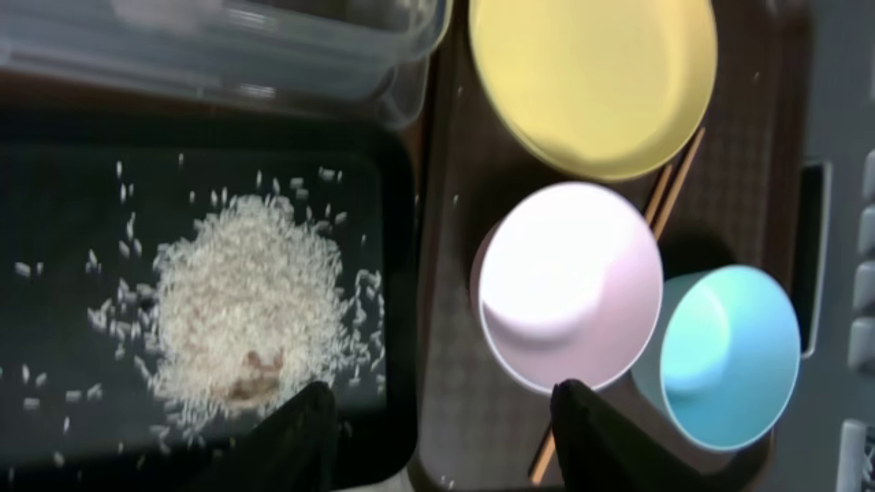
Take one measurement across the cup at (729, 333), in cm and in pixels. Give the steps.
True size ~ 12.0 cm
Edge pixels: (689, 440), (755, 268)
Apparent size = sqrt((755 - 689)**2 + (440 - 268)**2) = 184 px
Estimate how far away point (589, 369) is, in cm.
26.8
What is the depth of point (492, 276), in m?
0.28
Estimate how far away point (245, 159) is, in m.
0.24
